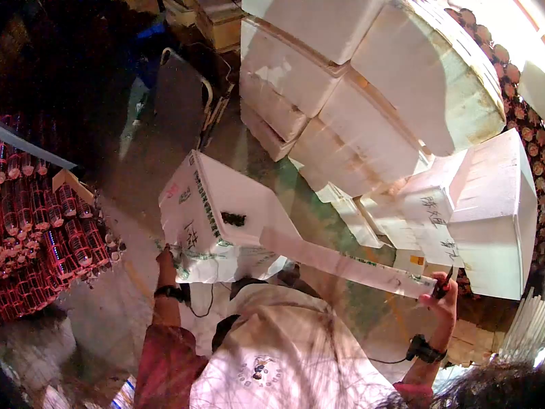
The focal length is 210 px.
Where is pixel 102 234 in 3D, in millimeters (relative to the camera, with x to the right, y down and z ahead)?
(-1230, 224, 1132)

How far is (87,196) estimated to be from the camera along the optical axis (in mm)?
1105

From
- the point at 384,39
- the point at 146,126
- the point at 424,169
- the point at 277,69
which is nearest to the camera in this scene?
the point at 384,39

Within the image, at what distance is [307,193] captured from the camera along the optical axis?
1499 millimetres

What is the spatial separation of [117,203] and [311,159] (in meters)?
1.386

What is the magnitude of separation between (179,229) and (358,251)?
1.372 meters

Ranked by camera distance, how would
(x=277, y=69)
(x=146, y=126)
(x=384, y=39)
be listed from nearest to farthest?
(x=384, y=39) < (x=277, y=69) < (x=146, y=126)

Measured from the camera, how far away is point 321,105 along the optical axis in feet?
2.417

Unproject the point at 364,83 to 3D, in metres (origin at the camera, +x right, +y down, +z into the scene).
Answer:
(0.293, -0.384, 0.540)

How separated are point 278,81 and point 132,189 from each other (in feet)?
3.959

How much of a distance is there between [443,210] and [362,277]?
0.544 m

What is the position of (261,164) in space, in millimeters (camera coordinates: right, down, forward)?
(-75, -282, 1465)

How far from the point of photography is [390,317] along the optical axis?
150.0 cm

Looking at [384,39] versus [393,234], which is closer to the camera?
[384,39]

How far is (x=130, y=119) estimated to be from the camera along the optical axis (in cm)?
127.6

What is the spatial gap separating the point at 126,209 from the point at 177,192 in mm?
838

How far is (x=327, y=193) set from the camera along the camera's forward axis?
136.1 centimetres

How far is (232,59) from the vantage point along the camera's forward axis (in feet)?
3.272

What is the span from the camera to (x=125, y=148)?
1252 mm

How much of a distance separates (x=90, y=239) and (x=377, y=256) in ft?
7.190

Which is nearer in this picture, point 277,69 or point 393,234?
point 277,69

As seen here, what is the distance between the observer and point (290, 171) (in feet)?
4.768

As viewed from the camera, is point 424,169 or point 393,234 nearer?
point 424,169
